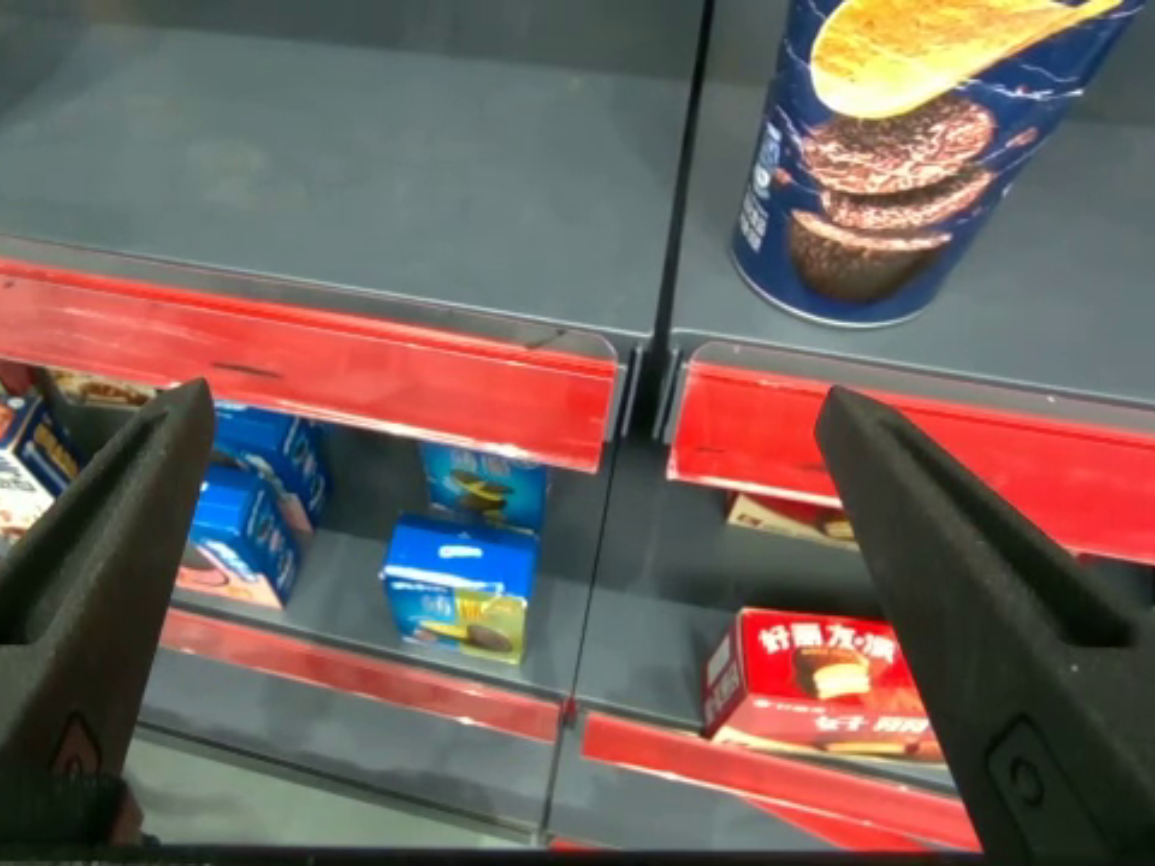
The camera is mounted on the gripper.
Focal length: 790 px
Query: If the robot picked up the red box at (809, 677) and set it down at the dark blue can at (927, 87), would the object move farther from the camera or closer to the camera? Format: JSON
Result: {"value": "closer"}
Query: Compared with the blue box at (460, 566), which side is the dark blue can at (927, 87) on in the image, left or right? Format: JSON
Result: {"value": "right"}
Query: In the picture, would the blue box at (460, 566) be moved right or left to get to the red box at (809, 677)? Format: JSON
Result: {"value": "right"}
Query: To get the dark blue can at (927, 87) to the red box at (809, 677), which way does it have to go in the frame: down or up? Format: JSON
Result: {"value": "down"}
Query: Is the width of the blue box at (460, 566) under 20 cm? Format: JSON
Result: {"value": true}
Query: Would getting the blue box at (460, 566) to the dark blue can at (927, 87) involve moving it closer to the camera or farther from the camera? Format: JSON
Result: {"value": "closer"}
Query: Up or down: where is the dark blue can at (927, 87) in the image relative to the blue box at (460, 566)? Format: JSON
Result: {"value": "up"}
